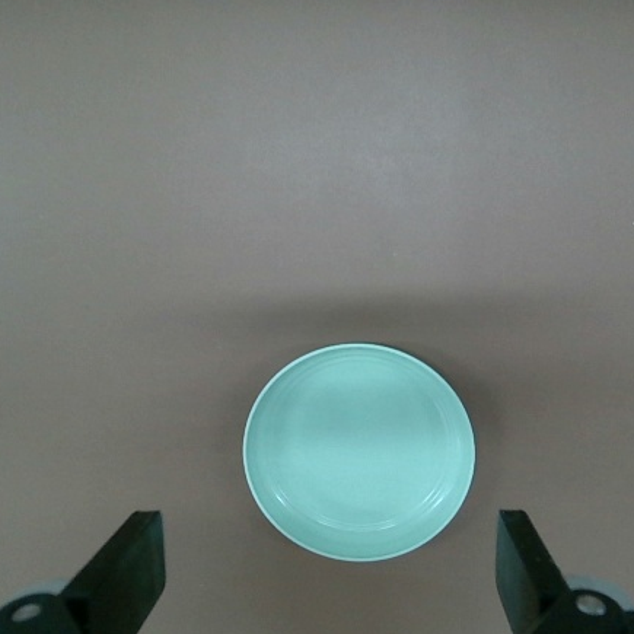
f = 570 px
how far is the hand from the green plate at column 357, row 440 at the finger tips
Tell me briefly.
Estimated at 34.0 centimetres.

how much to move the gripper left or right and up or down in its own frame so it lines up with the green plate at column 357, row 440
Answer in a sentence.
Shift 0.1 centimetres to the right and 8.3 centimetres down.

